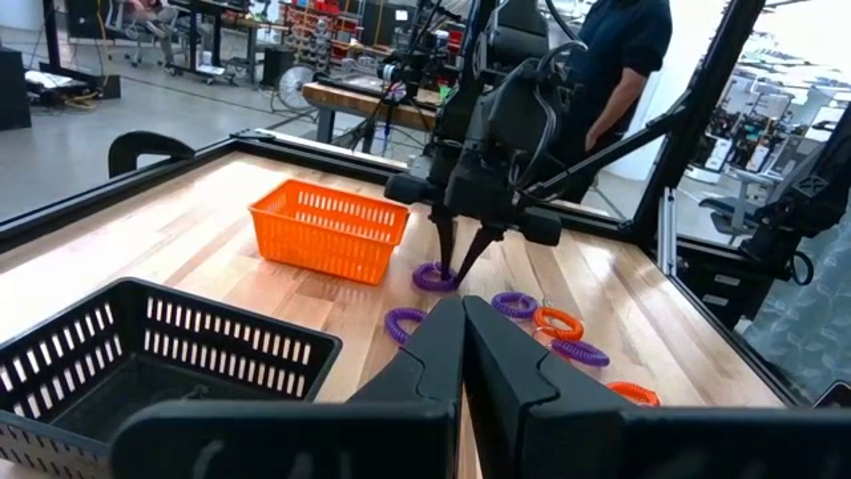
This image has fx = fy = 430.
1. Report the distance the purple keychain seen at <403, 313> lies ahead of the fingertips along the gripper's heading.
26.3 centimetres.
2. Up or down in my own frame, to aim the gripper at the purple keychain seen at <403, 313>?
Down.
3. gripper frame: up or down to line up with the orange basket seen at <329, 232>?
Down.
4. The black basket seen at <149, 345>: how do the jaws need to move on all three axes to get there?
20.2 centimetres left, 11.0 centimetres down, 15.4 centimetres forward.
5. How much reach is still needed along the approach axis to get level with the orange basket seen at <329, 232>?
30.1 centimetres.
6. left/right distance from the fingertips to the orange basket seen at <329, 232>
10.8 centimetres left.
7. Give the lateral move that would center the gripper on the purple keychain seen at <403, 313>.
3.5 centimetres left.
